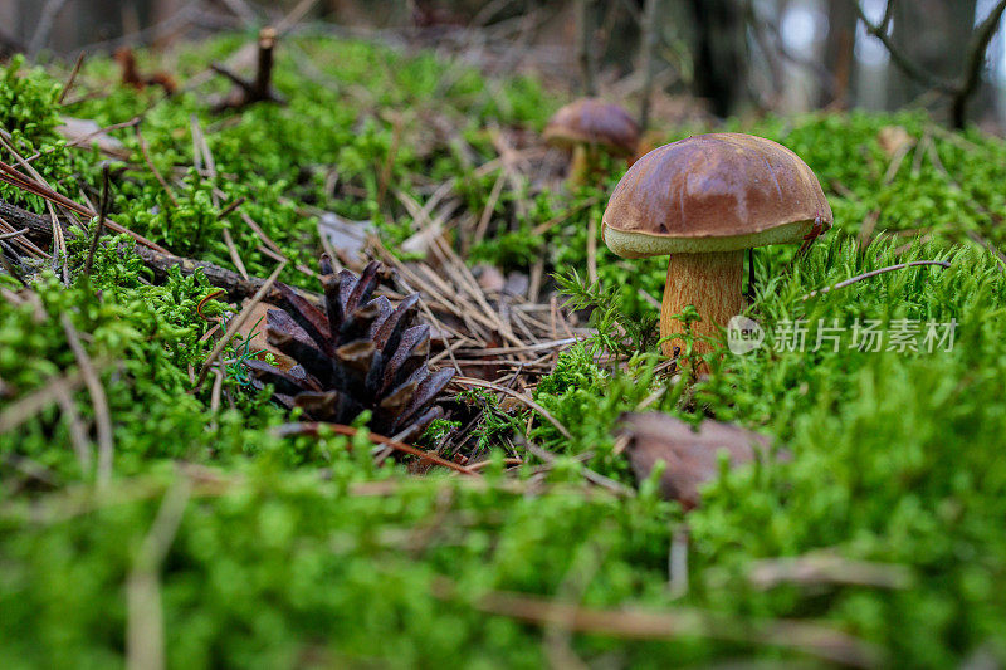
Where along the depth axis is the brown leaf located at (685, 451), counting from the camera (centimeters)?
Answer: ~16.2 cm.
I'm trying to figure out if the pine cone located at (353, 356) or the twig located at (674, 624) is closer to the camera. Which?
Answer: The twig.
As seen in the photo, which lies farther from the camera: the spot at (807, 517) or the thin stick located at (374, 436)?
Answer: The thin stick located at (374, 436).
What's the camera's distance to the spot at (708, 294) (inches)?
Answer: ~8.4 in.
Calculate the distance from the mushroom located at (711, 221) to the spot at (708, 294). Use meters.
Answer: ~0.034 m.
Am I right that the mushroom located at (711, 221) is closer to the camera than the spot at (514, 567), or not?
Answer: No.
